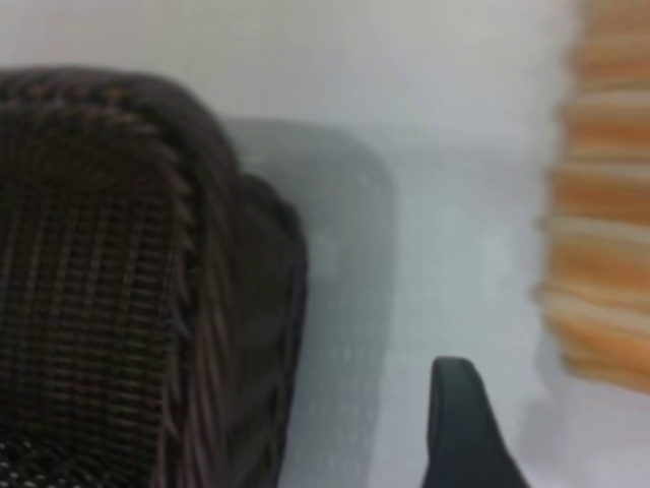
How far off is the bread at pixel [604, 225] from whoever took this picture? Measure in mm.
About 163 mm.
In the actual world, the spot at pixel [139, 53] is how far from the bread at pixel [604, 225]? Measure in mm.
About 227 mm.
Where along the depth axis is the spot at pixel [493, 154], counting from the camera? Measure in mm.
About 216 mm.
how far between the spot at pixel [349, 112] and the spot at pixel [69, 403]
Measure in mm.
About 187 mm.
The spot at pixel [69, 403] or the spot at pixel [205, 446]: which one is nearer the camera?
The spot at pixel [205, 446].
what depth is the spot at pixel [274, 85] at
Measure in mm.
About 261 mm.
